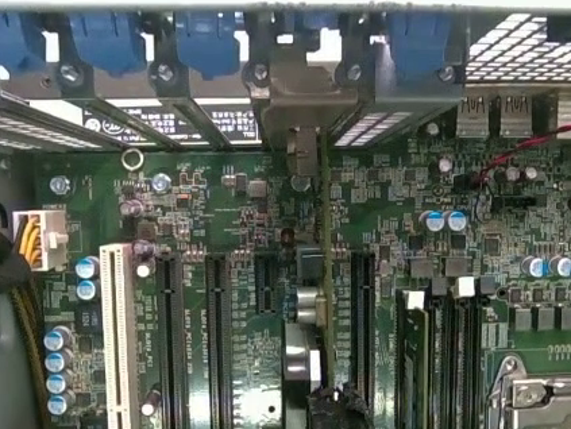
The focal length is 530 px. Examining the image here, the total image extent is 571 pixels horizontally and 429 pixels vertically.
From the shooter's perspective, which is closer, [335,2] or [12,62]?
[335,2]

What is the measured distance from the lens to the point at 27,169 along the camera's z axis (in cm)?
22.5

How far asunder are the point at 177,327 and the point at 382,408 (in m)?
0.10

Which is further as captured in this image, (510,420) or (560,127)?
(510,420)

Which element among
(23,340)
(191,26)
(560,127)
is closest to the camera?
(191,26)

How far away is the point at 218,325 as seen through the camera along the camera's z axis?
22.6 centimetres

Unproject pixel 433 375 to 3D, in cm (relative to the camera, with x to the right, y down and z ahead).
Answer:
(6.5, 7.1, 22.6)

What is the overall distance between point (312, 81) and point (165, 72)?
3.1cm

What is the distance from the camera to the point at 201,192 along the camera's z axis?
0.23 meters

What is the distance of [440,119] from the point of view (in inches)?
8.69

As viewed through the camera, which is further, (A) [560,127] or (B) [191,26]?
(A) [560,127]

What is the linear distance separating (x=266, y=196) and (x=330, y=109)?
103 millimetres

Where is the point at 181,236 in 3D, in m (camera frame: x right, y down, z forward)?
(-0.044, 0.010, 0.227)

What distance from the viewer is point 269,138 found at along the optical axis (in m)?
0.19

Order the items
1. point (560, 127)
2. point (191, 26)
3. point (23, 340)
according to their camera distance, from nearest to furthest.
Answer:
point (191, 26) < point (560, 127) < point (23, 340)

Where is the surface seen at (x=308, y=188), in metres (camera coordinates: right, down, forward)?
(0.010, -0.011, 0.227)

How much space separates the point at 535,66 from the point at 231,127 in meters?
0.12

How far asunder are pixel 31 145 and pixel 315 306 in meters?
0.12

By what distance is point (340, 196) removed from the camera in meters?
0.23

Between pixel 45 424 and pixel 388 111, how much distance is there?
0.648ft

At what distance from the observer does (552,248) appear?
0.747 feet

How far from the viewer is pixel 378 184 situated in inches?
8.94

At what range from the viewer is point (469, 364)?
226mm
